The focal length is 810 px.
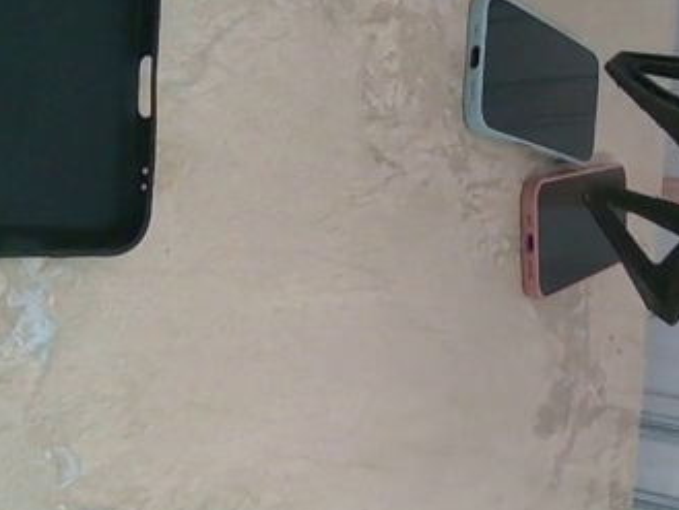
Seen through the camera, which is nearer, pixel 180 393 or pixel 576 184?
pixel 180 393

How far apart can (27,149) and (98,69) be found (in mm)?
34

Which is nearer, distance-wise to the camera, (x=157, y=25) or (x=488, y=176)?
(x=157, y=25)

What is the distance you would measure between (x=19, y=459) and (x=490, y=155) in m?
0.292

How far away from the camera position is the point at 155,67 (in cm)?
25.8

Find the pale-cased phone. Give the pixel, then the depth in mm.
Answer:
(533, 69), 452 mm

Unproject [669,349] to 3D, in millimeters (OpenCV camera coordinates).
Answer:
(311, 89, 730)

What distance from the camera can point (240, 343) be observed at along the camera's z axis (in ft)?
0.994

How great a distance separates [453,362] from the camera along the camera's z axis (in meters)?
0.423

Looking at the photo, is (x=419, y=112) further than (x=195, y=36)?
Yes

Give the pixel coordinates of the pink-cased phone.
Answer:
(574,230)

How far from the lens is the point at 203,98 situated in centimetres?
28.4

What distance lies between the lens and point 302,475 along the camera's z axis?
1.097 feet

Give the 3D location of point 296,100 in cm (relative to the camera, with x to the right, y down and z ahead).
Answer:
(-1.6, -6.0, 31.9)

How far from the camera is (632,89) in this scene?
0.358 m

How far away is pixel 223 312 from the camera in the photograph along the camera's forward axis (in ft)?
0.974

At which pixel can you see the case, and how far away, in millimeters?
(23,15), 229 millimeters

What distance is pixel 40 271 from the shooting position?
0.241 m

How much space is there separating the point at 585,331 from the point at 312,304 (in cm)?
29.8

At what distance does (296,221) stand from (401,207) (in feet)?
0.237
